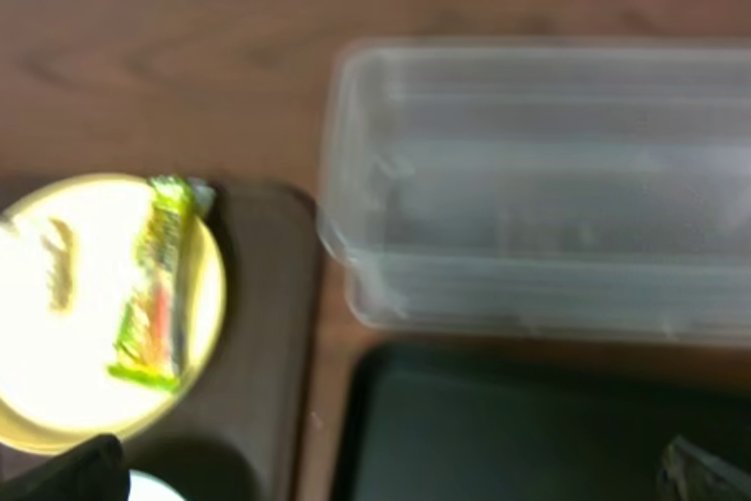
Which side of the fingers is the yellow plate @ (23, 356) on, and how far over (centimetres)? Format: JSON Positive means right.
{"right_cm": -24.1}
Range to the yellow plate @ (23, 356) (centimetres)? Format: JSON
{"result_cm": 35.2}
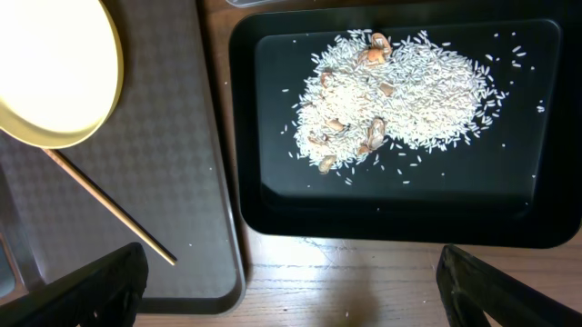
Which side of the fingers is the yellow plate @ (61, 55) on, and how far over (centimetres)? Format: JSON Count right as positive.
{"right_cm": -23.4}
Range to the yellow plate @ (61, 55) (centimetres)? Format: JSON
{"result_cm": 29.9}
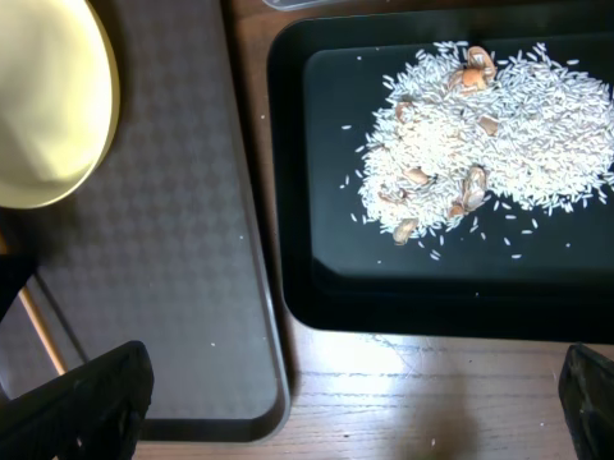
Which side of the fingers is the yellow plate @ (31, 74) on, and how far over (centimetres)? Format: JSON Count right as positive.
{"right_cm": -23.4}
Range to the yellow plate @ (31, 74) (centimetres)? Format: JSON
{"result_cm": 29.9}
